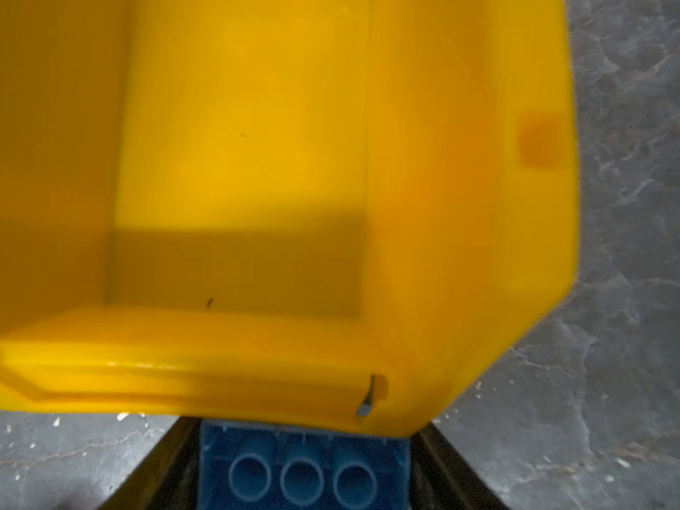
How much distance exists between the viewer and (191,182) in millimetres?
105

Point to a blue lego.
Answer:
(302, 468)

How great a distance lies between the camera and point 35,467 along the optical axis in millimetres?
98

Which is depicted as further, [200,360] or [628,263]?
[628,263]

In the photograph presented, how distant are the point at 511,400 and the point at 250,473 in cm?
9.7

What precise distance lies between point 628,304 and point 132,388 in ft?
0.557

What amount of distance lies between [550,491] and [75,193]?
19.4cm

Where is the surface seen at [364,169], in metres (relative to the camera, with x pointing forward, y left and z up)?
(0.112, -0.009, 0.031)

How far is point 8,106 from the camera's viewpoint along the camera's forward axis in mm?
63

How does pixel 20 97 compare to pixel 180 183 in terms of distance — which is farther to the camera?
pixel 180 183

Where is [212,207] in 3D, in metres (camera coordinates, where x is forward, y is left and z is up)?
(0.105, 0.050, 0.017)

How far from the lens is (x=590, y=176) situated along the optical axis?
0.123m

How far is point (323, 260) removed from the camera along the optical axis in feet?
0.354

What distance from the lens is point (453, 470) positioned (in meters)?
0.072

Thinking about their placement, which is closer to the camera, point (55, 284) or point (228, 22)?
point (55, 284)

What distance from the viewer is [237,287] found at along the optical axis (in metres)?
0.104

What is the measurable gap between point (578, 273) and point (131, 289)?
0.560 ft

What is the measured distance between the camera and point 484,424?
0.114 m
